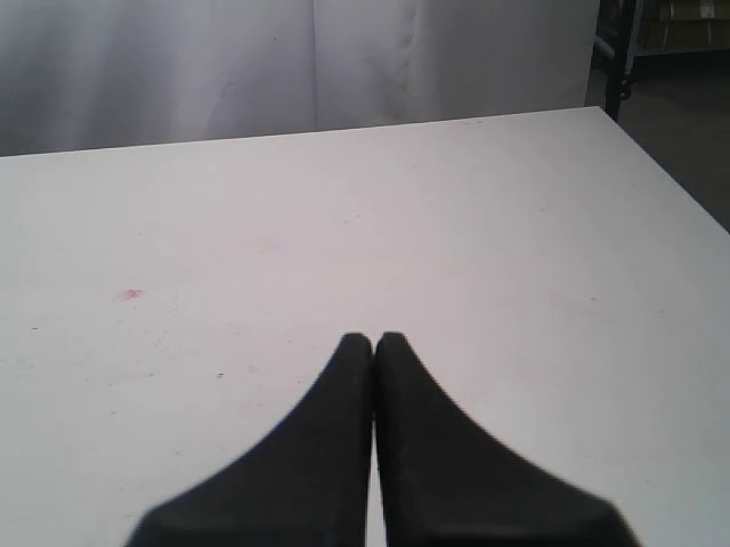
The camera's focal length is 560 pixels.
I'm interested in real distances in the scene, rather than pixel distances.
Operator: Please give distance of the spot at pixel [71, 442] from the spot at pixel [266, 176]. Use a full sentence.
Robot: Going straight from the spot at pixel [71, 442] to the spot at pixel [266, 176] covers 12.5 inches.
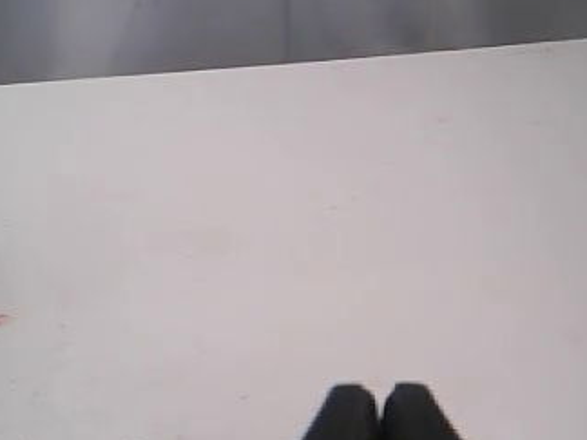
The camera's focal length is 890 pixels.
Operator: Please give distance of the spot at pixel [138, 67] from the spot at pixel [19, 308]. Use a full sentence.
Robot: Going straight from the spot at pixel [138, 67] to the spot at pixel [19, 308] covers 15.6 inches.
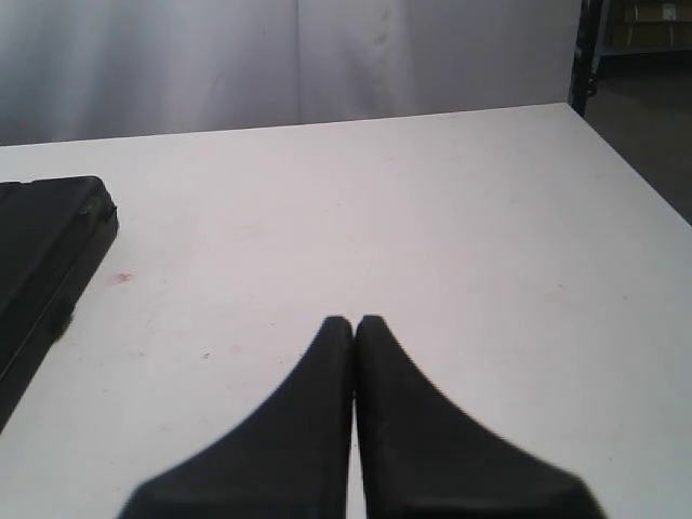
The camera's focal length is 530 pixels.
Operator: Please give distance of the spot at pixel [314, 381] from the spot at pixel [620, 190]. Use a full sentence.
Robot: Going straight from the spot at pixel [314, 381] to the spot at pixel [620, 190] covers 19.0 inches.
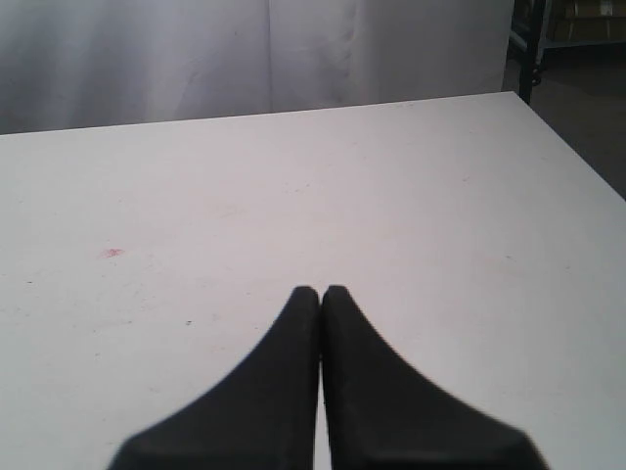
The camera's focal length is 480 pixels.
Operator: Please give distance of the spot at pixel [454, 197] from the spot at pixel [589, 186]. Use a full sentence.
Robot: Going straight from the spot at pixel [454, 197] to the spot at pixel [589, 186] covers 5.0 inches.
